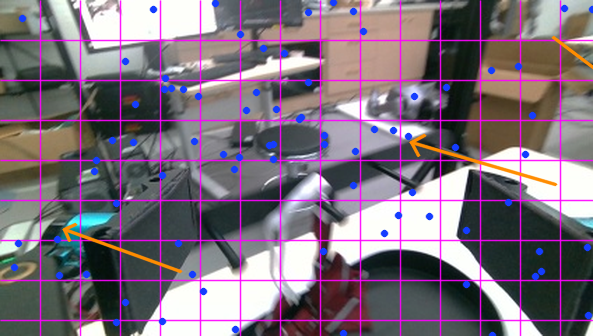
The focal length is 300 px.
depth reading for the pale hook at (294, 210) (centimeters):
19.4
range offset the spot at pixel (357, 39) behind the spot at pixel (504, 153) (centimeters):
220.9
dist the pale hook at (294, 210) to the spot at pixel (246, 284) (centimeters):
22.2
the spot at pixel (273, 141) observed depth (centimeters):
126.4
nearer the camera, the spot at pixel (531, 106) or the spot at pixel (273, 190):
spot at pixel (273, 190)
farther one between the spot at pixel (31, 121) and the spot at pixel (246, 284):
spot at pixel (31, 121)
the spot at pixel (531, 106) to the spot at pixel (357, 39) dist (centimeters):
165.2
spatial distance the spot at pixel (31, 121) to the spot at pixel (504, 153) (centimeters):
264.0
